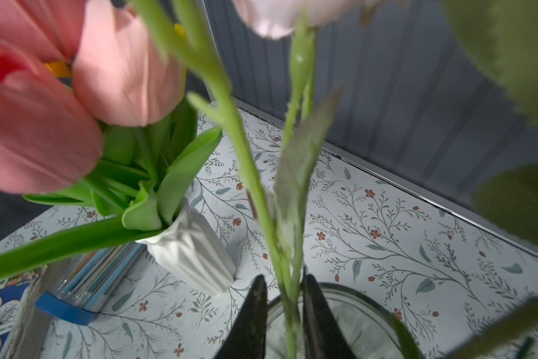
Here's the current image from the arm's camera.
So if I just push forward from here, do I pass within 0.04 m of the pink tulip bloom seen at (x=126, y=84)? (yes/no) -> no
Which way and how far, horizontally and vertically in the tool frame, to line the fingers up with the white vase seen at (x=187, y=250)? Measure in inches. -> 3.8 in left / 2.9 in down
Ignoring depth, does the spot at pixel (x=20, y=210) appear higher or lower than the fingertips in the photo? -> higher
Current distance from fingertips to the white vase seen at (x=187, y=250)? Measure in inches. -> 5.9 in
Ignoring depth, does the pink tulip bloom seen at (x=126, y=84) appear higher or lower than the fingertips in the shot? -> higher
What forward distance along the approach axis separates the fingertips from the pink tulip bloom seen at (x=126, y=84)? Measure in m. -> 0.020 m
